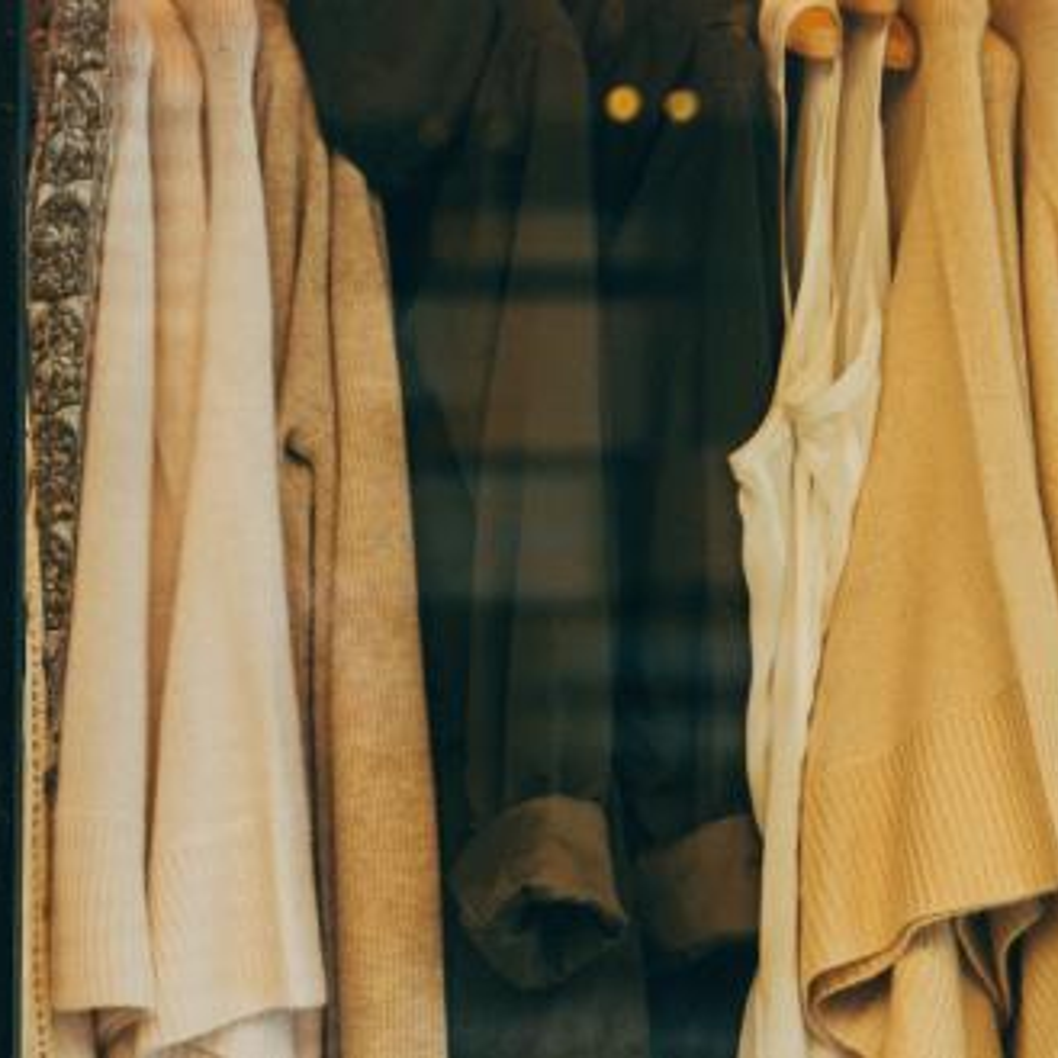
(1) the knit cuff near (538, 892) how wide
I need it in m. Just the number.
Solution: 0.11
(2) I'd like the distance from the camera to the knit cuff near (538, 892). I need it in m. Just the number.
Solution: 2.40
